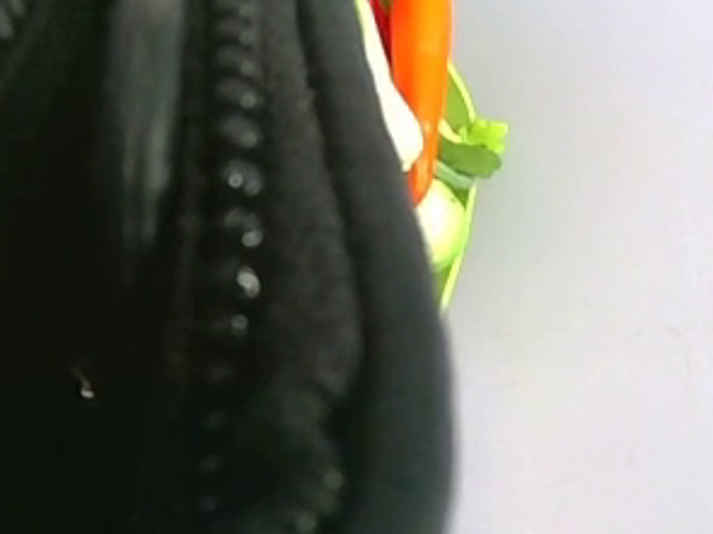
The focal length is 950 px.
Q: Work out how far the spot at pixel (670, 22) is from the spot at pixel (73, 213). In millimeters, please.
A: 809 mm
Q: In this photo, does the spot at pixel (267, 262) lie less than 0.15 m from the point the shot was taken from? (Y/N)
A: Y
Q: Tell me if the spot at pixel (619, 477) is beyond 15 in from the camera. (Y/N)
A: Y
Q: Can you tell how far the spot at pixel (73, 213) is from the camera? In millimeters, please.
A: 84 mm
